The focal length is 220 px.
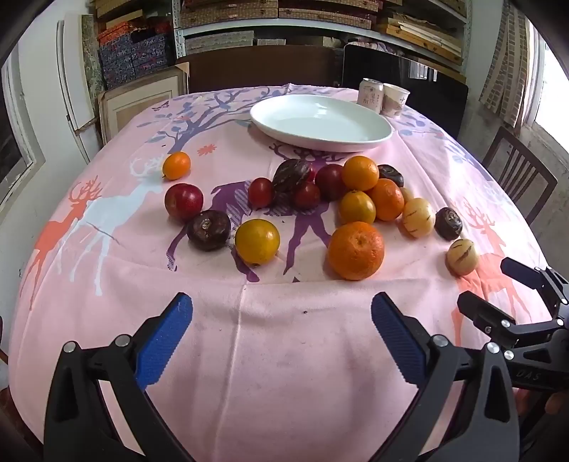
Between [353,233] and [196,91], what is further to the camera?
[196,91]

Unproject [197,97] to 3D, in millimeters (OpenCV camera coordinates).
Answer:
(-246, -399, 515)

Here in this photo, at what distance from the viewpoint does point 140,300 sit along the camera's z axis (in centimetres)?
15.4

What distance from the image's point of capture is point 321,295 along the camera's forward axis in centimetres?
16.2

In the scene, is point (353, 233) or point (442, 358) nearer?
point (442, 358)

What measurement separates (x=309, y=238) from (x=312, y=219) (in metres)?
0.026

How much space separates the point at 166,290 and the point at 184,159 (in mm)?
179

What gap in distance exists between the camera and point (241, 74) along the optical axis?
95.8 centimetres

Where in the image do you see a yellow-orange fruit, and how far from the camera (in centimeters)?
(257, 242), 16.7 centimeters

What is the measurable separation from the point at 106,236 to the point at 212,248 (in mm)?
142

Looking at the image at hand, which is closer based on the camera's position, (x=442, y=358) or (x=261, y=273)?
(x=442, y=358)

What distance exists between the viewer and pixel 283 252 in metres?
0.195

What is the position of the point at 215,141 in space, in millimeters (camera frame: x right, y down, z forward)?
(-109, -153, 328)

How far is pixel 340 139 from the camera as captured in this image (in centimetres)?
33.6

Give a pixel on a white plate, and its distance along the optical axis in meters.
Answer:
(322, 122), 0.382 meters

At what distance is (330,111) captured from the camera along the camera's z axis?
16.43 inches

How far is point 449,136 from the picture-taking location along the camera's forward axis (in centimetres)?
39.8

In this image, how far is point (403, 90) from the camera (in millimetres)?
414

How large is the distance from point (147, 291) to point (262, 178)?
0.159 meters
